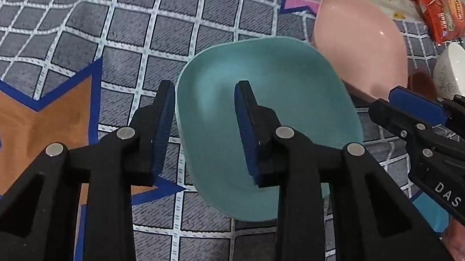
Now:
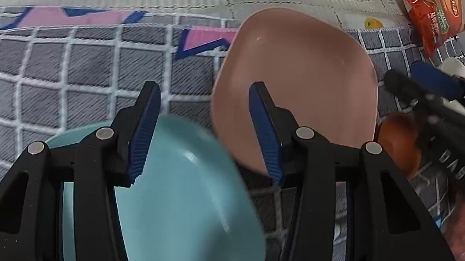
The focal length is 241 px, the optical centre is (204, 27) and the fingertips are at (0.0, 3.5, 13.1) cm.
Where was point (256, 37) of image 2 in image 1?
[331, 7]
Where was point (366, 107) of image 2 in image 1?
[400, 69]
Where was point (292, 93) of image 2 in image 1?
[355, 50]
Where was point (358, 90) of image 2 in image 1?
[395, 54]
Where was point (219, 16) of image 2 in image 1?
out of view
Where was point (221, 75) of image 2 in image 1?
[316, 30]
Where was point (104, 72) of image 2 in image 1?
[231, 15]
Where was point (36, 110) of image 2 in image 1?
[168, 39]
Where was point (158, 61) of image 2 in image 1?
[269, 13]
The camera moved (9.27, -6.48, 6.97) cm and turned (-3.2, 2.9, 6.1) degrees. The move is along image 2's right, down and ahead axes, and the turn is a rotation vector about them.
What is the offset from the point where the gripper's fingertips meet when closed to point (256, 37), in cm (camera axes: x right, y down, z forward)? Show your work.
Same point in image 1: (331, 7)
Lens distortion: too large to triangulate
Depth by eye ≈ 20.4 cm
Right of the camera = (x - centre x) · depth / focal length = (256 - 204) · 20.4 / 241 = 4.4 cm
Down from the camera = (y - centre y) · depth / focal length = (37 - 27) · 20.4 / 241 = 0.8 cm
Offset = (right, down, depth) - fingertips = (4.4, 0.8, 20.4) - (0.0, 3.5, 13.1) = (4.4, -2.7, 7.3) cm
Would closing now pinch that exact spot? no
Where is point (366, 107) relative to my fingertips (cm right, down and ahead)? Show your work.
Same point in image 1: (400, 69)
Lens distortion: too large to triangulate
Depth by eye ≈ 16.6 cm
Right of the camera ≈ 14.1 cm
Down from the camera ≈ 7.0 cm
Offset = (right, down, depth) - fingertips = (14.1, 7.0, 16.6) - (0.0, 3.5, 13.1) = (14.1, 3.5, 3.5) cm
Would closing now pinch that exact spot? no
